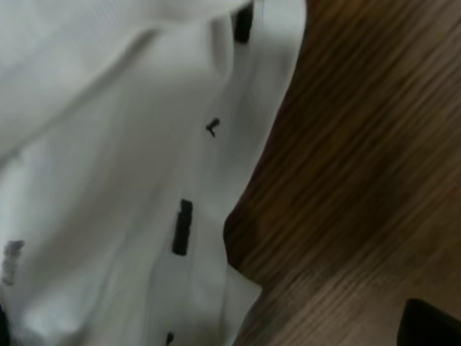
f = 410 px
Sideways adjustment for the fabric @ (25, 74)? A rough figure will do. Just about 5cm left.
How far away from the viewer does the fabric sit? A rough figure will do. I'd estimate 12cm.
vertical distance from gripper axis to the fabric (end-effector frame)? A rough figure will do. Around 5cm up, I think.
